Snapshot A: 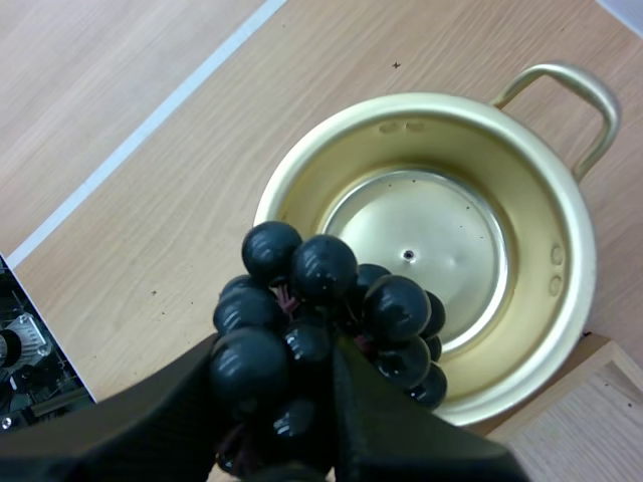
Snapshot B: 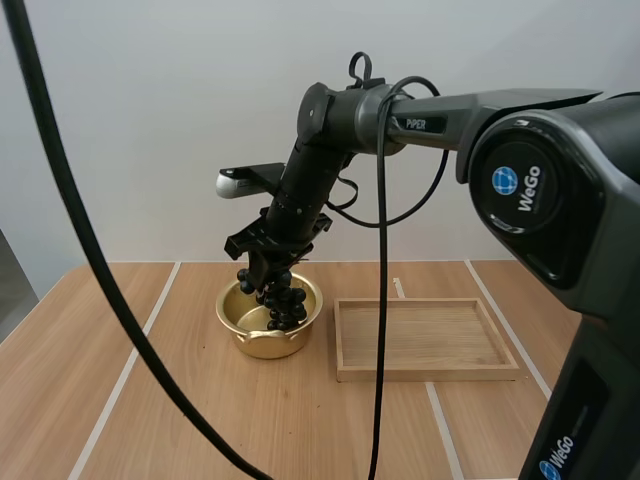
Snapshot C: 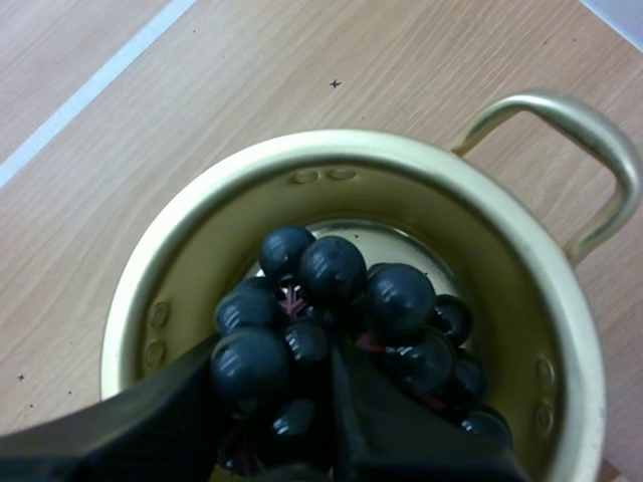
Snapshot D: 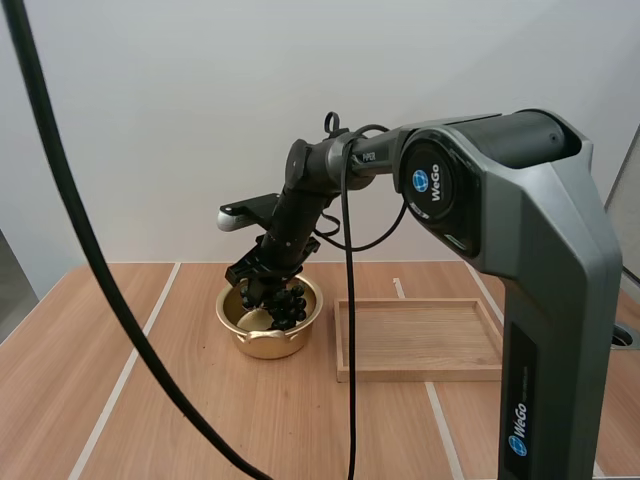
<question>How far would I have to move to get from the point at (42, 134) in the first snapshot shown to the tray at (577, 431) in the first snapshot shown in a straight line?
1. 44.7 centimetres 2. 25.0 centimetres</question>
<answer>1.</answer>
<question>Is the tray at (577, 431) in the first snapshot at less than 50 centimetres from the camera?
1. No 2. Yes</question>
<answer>2.</answer>
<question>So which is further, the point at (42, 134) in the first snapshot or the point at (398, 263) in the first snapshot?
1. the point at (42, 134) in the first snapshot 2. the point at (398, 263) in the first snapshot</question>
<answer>1.</answer>
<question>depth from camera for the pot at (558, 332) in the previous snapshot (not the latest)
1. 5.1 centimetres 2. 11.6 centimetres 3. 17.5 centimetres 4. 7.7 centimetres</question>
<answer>2.</answer>
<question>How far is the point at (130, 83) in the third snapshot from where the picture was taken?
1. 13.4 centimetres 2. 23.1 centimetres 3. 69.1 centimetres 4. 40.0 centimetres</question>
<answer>2.</answer>
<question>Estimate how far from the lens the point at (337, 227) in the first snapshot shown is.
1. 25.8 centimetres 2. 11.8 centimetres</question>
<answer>1.</answer>
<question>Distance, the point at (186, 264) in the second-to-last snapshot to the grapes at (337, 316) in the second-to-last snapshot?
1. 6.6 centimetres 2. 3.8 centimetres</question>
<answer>1.</answer>
